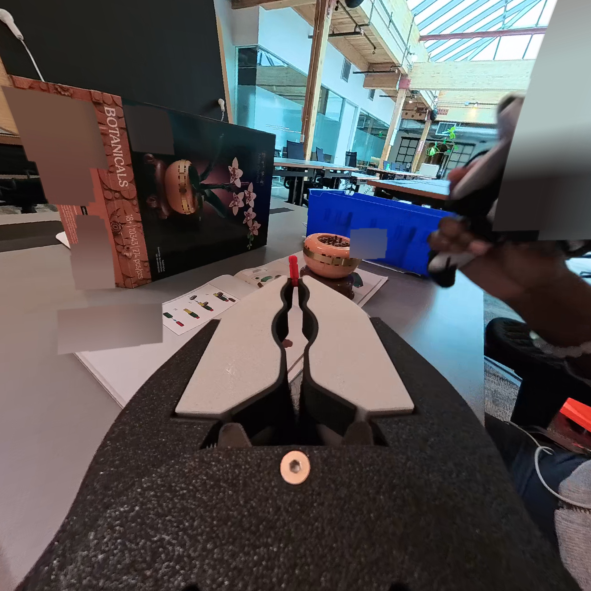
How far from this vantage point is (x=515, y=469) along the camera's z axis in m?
0.276

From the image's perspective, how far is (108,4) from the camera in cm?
29.7

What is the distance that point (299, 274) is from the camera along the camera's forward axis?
0.355 m

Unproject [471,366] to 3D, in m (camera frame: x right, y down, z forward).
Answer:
(0.184, 0.074, 0.260)

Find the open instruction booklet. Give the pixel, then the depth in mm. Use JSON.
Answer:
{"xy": [204, 307], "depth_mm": 287}

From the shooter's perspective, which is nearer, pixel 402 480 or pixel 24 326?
pixel 402 480

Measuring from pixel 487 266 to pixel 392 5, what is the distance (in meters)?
6.564

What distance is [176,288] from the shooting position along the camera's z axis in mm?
313

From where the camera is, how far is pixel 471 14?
4.668 meters

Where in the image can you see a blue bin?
(383,217)

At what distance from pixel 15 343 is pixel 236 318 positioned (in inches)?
9.32

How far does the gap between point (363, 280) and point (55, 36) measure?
0.475 meters

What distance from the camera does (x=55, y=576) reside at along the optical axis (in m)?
0.040

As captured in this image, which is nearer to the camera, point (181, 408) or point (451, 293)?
point (181, 408)

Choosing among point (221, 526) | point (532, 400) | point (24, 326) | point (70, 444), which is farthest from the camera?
point (532, 400)

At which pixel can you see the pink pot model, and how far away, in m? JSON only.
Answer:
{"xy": [331, 255], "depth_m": 0.306}

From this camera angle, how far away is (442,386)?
2.73 inches

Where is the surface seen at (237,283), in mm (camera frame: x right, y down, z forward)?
(-79, -16, 339)

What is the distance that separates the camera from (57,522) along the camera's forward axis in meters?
0.118

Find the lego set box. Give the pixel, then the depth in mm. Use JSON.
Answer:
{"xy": [179, 191], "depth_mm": 303}

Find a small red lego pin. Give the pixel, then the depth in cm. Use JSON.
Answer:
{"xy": [292, 268], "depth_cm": 13.0}

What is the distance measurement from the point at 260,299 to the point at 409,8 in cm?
716.8
